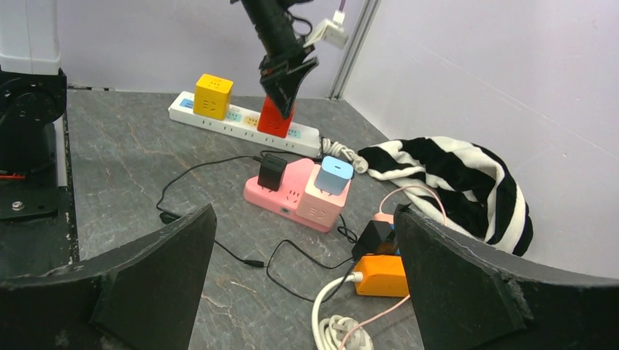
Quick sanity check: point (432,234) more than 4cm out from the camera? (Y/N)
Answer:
Y
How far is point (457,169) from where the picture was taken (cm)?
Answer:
That's 58.9cm.
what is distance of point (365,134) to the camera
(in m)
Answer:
It's 0.838m away.
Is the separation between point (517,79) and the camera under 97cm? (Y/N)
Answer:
Y
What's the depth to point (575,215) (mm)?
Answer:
It's 571mm away.
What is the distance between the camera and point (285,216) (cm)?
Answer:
50.1cm.
